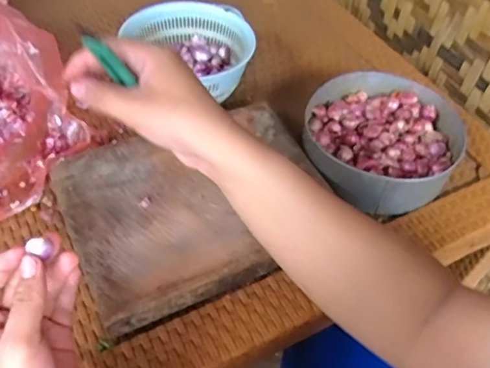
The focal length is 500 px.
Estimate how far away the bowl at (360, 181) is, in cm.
63.4
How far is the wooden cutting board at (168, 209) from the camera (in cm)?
57.1
